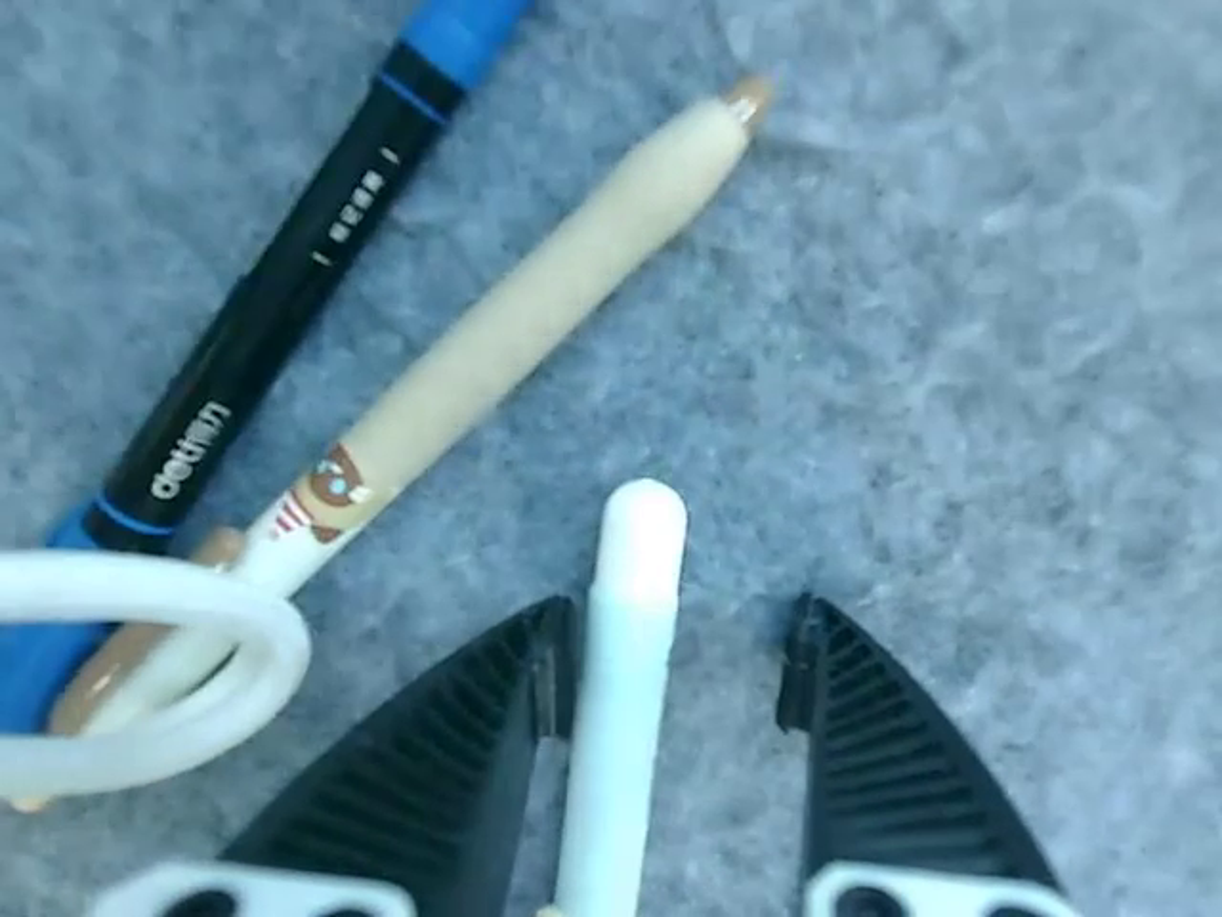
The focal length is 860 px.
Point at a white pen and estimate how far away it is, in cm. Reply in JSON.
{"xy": [638, 572], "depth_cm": 11.3}
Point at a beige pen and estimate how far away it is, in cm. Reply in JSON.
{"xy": [153, 660], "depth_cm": 11.8}
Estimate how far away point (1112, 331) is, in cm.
11.1
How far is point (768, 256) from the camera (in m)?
0.111
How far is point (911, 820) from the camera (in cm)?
8.5
